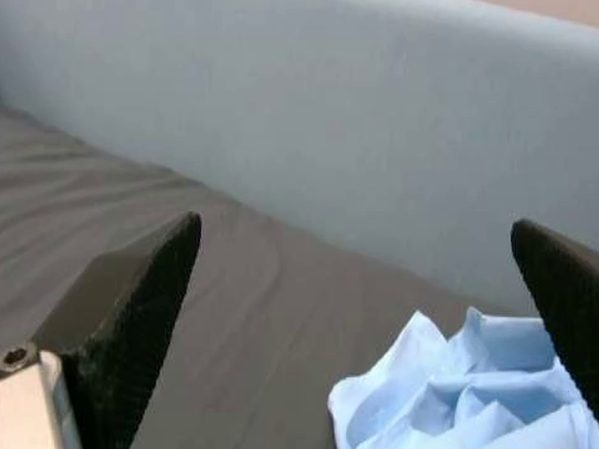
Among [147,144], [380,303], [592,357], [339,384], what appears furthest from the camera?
[147,144]

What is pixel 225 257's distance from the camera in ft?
1.94

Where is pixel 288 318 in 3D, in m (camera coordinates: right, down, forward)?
(-0.013, 0.088, 0.507)

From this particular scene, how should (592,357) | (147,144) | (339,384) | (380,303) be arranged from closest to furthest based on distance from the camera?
(592,357)
(339,384)
(380,303)
(147,144)

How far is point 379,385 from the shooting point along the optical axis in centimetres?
40.7

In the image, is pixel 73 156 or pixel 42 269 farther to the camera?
pixel 73 156

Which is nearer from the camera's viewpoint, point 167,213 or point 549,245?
point 549,245

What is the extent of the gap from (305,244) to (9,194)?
1.428 ft

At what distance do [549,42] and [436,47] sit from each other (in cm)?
14.0

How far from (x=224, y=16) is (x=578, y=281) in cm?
66.1

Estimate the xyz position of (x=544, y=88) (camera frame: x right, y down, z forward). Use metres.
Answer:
(0.319, -0.133, 0.513)

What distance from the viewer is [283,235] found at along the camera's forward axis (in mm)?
673

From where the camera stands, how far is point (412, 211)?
64.4 cm

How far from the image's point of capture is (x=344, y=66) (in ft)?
2.02

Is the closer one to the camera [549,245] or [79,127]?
[549,245]

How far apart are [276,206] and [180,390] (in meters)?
0.36

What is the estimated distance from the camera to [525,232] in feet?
0.39

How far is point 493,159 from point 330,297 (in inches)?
10.82

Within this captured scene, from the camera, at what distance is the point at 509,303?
625mm

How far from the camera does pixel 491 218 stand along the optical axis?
0.59 meters

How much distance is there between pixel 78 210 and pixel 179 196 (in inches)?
6.20

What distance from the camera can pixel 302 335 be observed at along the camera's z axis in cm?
48.8

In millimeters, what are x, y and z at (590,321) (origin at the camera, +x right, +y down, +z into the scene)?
(68, 17, 91)
